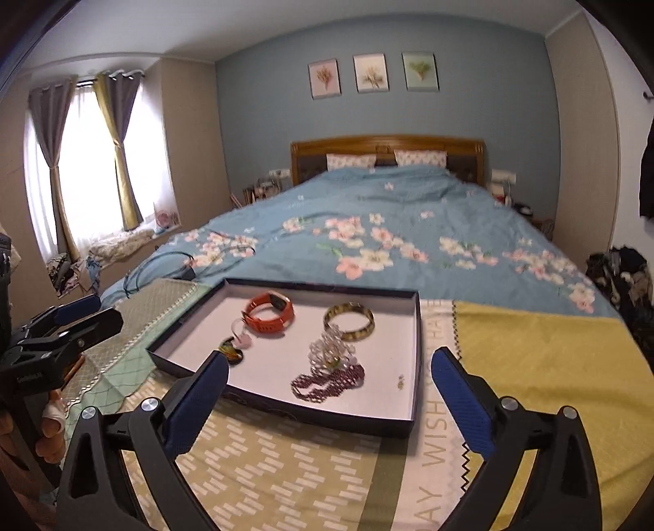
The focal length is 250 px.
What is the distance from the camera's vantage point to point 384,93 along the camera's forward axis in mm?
1730

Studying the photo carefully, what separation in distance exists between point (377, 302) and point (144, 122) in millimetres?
2939

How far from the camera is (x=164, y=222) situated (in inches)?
83.98

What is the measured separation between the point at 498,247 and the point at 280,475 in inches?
34.74

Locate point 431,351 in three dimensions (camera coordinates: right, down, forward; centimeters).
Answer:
(11.3, 7.6, 25.3)

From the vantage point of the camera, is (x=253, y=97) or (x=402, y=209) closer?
(x=402, y=209)

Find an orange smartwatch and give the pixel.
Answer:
(269,313)

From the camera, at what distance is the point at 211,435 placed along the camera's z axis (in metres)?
0.181

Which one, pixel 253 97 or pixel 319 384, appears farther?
pixel 253 97

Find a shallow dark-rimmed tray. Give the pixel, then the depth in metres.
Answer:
[286, 413], 0.191 metres

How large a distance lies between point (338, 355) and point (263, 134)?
2722mm

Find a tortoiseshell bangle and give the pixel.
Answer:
(349, 321)

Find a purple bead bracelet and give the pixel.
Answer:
(327,382)

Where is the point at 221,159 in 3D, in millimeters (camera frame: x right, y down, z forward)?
(-1265, -1466, 2529)

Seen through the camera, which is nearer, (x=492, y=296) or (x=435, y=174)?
(x=492, y=296)

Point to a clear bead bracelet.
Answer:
[330,351]

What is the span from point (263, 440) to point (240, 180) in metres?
2.994

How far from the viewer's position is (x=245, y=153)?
246.9 centimetres

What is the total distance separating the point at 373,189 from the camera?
1.467 metres

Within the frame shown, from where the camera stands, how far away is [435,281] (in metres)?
0.512

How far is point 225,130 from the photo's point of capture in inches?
93.98

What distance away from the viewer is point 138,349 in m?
0.282
